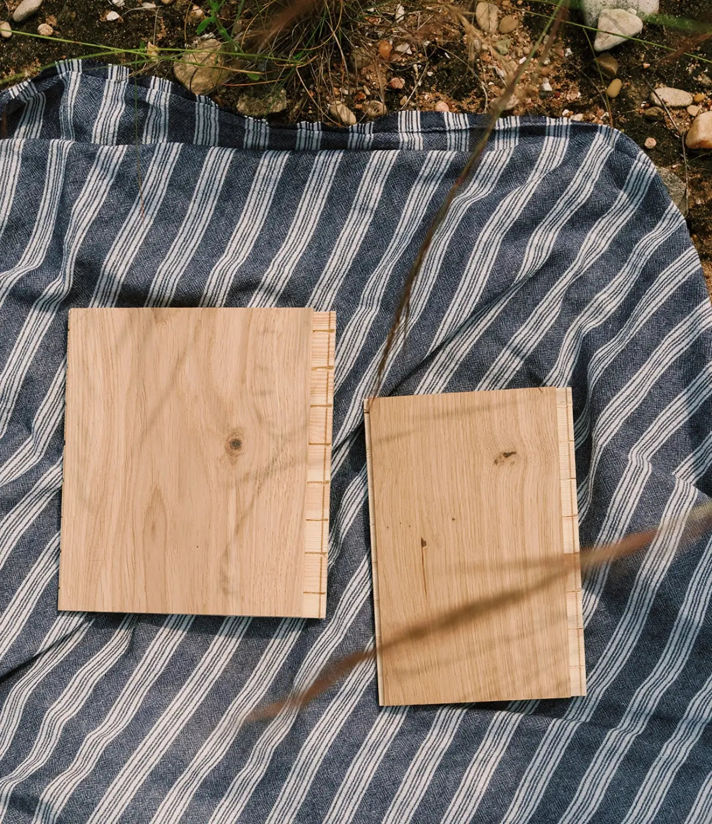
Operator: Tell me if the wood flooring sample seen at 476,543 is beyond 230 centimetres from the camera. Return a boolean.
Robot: False
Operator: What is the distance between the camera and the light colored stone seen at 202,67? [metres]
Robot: 1.141 metres
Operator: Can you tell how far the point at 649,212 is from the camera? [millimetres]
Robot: 1097 millimetres
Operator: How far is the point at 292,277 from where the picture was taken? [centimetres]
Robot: 109.4 centimetres
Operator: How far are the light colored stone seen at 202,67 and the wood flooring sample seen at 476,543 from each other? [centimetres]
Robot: 54.1 centimetres
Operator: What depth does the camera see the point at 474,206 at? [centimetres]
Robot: 109.0 centimetres
